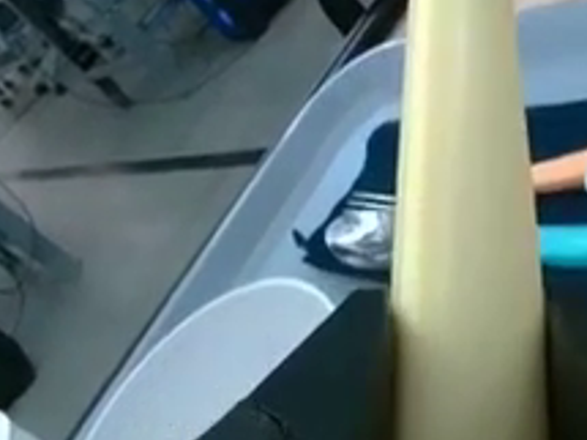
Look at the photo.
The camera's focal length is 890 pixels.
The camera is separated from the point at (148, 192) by three hundred thirty-six centimetres.
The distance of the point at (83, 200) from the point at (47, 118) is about one hundred forty-seven centimetres.
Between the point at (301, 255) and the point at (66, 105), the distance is four hundred sixty-three centimetres.
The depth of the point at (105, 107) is four hundred forty-four centimetres.
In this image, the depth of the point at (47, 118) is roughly five hundred six centimetres.
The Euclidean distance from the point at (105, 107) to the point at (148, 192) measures one hundred twenty-four centimetres.
